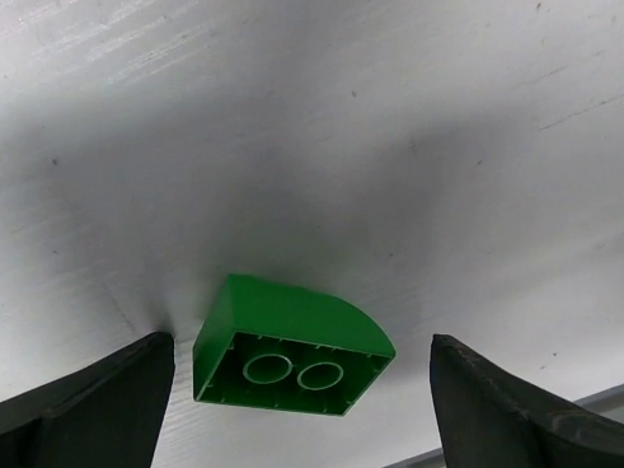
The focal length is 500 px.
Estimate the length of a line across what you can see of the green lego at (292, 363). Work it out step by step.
Actual span ≈ 3.6 cm
Endpoints: (287, 410), (301, 287)
Span in pixels = √((301 − 287)² + (410 − 287)²) = 124 px
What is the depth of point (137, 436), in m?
0.121
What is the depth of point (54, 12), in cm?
8.5
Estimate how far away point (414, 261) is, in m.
0.145
